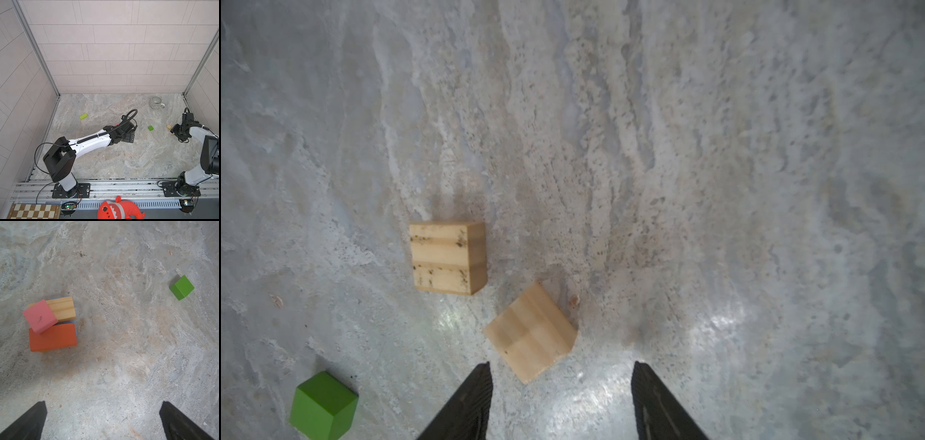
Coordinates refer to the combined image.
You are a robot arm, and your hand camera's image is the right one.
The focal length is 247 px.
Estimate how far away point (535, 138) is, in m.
0.107
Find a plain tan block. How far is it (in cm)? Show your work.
Position in the image: (531, 331)
Opposite edges: (501, 356), (560, 310)
Size in pixels = √((560 - 501)² + (356 - 310)²) = 75 px
Physical size ≈ 3.3 cm
Distance from the camera = focal length × physical size / size in pixels = 247 × 3.3 / 75 = 10.9 cm
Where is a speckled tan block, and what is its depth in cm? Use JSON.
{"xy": [447, 257], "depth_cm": 10.9}
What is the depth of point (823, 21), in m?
0.078
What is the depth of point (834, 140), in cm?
8.2
